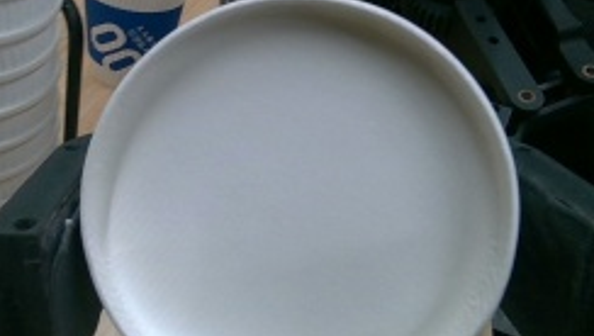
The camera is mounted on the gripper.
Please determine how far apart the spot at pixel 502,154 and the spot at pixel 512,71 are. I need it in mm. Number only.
107
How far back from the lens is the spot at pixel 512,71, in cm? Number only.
17.3
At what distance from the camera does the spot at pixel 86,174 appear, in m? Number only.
0.073
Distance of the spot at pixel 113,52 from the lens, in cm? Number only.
35.8
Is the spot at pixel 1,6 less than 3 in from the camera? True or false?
False.
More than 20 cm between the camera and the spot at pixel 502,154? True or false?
False.
